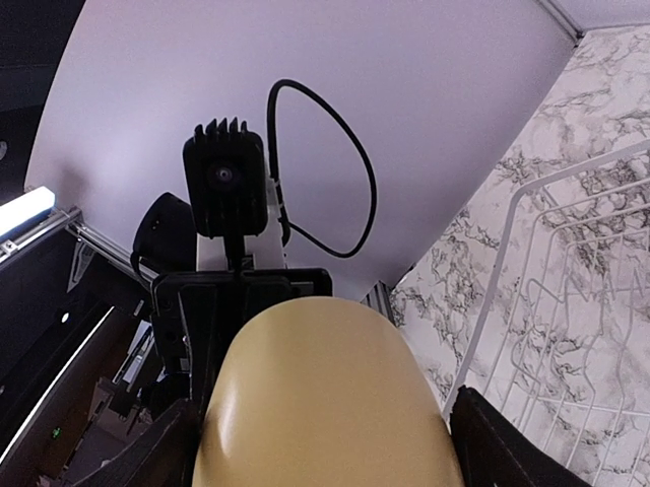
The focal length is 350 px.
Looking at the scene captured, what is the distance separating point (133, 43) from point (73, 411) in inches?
165.21

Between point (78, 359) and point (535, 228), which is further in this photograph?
point (78, 359)

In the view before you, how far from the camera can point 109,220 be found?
2.432 feet

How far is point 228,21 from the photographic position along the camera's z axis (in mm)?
560

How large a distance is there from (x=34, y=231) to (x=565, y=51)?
123.8cm

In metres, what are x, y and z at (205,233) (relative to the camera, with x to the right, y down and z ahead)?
(-0.058, -0.004, 0.176)

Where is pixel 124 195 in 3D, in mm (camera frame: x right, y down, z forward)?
(-439, -104, 714)

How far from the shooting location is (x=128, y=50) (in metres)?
0.578

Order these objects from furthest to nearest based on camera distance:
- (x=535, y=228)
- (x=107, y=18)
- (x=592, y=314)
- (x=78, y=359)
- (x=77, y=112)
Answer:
(x=78, y=359) → (x=77, y=112) → (x=107, y=18) → (x=535, y=228) → (x=592, y=314)

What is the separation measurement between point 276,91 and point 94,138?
1.406 feet

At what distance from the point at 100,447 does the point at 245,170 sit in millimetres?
4253

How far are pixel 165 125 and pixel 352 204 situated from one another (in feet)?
1.391

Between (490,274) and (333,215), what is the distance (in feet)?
1.164

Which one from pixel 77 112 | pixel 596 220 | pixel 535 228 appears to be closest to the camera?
pixel 596 220

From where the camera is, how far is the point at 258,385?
0.088 metres

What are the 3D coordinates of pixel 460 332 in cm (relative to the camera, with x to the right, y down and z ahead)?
(20.1, 12.8, 45.2)

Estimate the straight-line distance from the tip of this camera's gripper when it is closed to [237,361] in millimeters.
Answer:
31

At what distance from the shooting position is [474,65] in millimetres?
583

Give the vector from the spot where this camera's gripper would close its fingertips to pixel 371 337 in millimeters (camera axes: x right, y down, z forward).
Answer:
(16, -22, 13)

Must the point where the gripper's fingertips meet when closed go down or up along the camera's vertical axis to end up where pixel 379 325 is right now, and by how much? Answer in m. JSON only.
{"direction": "up", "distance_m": 0.023}

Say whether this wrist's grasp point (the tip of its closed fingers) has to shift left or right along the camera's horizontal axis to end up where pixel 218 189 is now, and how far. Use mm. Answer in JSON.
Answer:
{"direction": "left", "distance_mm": 46}

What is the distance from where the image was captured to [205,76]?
1.992 feet

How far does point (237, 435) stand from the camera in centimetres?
7.3

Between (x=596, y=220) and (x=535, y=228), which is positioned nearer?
(x=596, y=220)

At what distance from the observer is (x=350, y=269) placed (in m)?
0.780

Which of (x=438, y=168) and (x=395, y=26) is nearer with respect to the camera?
(x=395, y=26)

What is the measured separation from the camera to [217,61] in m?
0.594
